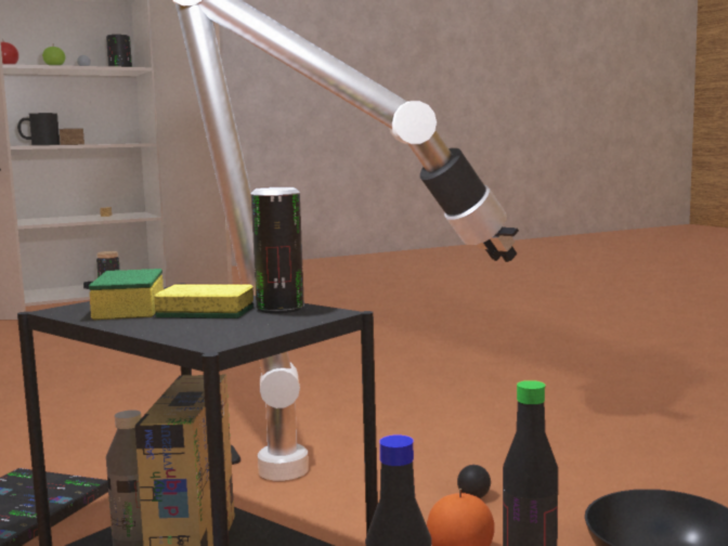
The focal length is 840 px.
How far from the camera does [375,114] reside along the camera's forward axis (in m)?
1.135

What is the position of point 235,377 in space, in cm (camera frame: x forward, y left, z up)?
(178.0, 27.0, -22.1)

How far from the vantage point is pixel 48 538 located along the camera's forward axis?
3.282 ft

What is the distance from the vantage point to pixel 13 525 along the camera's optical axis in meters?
1.086

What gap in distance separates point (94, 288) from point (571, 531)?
0.645 metres

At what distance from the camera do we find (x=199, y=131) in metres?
2.533

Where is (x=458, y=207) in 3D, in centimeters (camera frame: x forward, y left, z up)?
(117.3, -13.4, 9.3)

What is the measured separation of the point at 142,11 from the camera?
107.72 inches

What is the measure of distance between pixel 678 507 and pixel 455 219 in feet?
1.572

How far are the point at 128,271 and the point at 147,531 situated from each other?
0.295m

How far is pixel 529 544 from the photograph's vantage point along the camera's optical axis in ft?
2.910

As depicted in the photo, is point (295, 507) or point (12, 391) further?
point (12, 391)

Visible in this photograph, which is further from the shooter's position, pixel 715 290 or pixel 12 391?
pixel 715 290

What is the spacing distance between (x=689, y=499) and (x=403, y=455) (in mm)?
465

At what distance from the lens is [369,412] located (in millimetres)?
923

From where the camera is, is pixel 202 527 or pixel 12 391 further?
pixel 12 391

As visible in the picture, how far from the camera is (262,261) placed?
0.909 m
